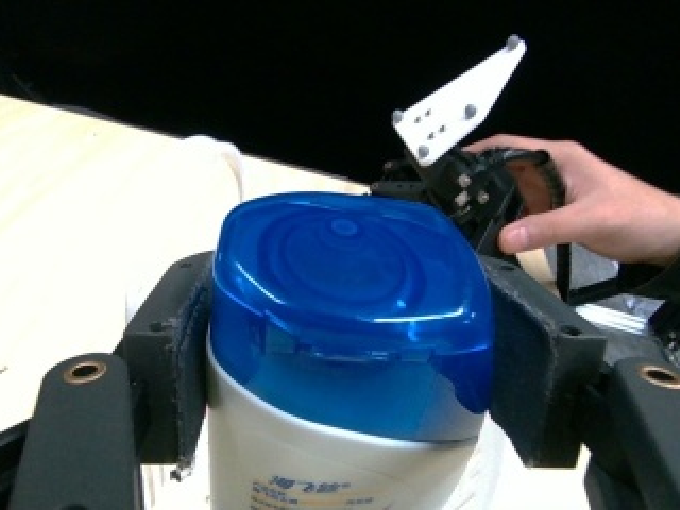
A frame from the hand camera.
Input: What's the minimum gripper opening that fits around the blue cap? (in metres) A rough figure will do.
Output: Approximately 0.05 metres
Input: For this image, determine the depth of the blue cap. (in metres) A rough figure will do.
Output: Approximately 0.07 metres
